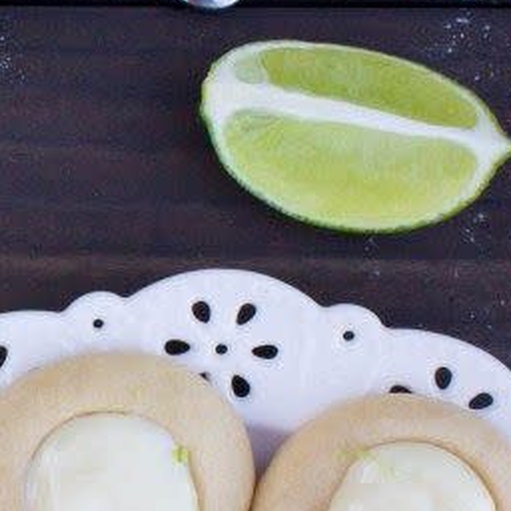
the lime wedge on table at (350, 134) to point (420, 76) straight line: 0.019 m
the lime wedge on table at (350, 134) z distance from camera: 0.489 m
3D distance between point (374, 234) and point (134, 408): 0.065 m
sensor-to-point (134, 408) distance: 0.475 m
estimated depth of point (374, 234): 0.503 m
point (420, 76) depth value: 0.493 m
